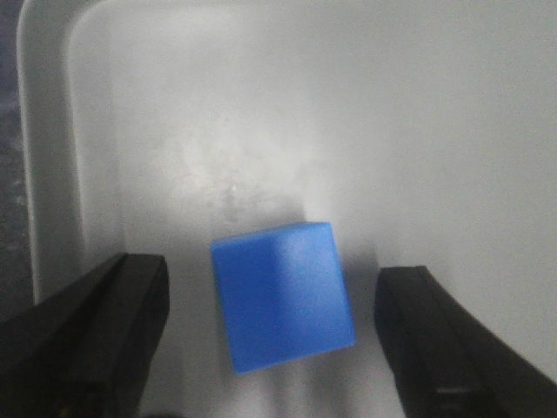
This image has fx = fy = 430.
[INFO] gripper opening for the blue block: 1.4 inches
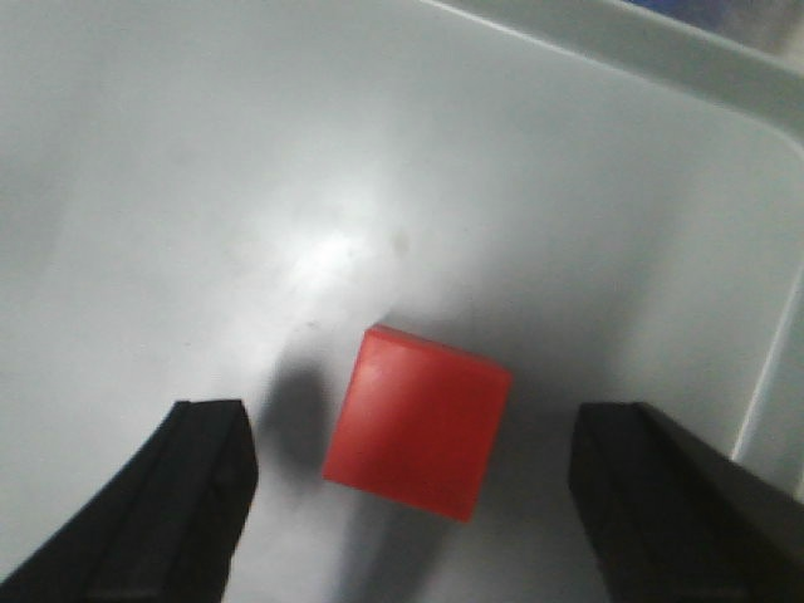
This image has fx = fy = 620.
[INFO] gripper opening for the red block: 1.3 inches
